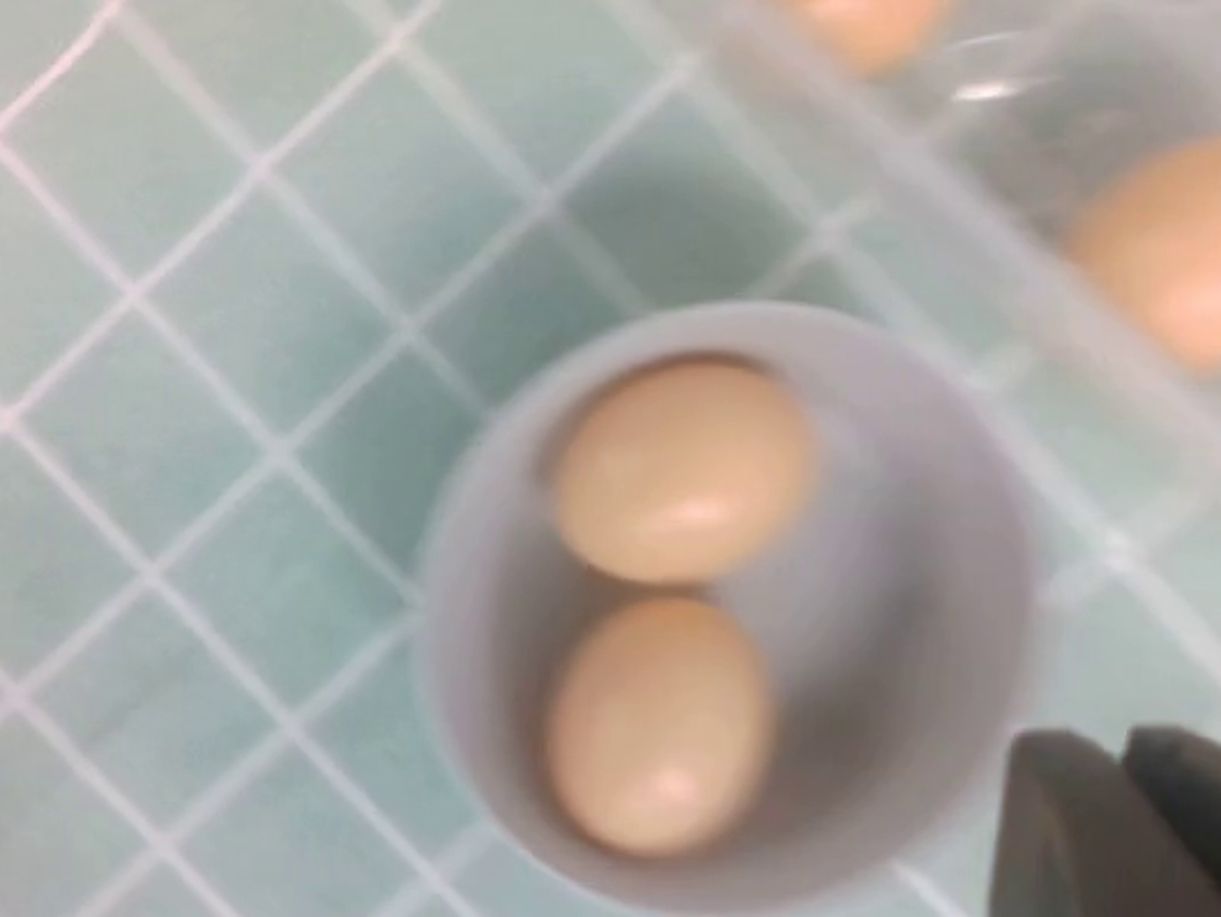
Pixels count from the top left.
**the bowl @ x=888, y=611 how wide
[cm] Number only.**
12.5

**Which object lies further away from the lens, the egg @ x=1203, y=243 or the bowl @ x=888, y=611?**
bowl

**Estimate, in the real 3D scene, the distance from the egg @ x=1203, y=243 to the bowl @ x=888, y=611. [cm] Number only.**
9.7

